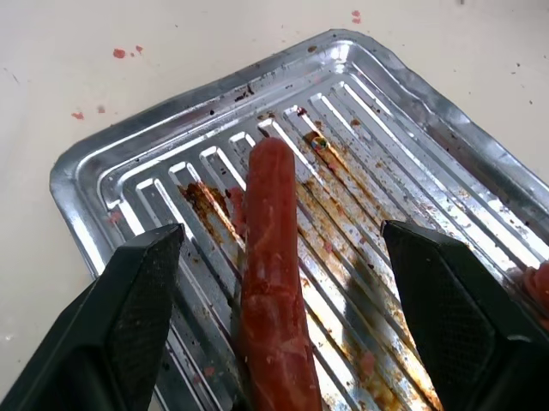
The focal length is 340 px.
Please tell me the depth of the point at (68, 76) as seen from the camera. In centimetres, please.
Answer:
roughly 15.2 centimetres
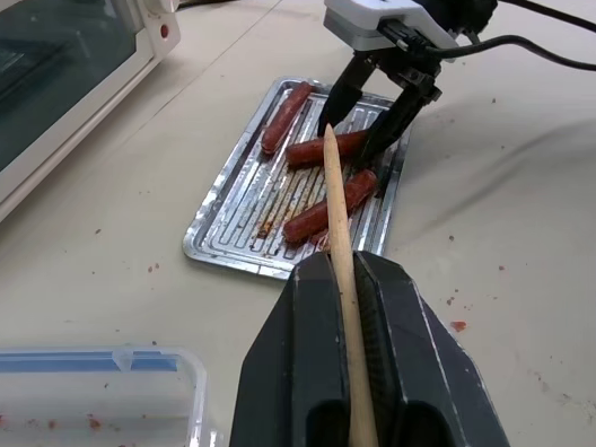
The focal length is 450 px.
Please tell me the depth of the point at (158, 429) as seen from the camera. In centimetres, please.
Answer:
roughly 23.7 centimetres
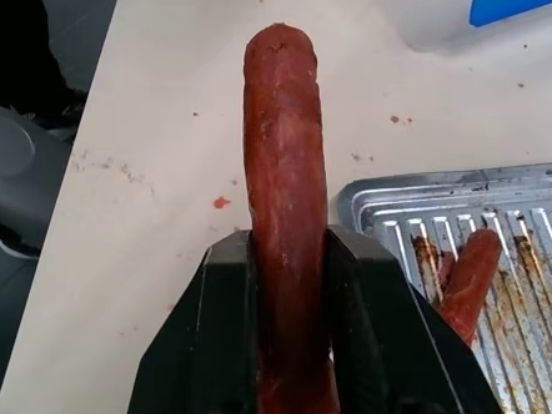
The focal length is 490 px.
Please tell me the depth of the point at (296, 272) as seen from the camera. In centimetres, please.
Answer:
roughly 8.6 centimetres
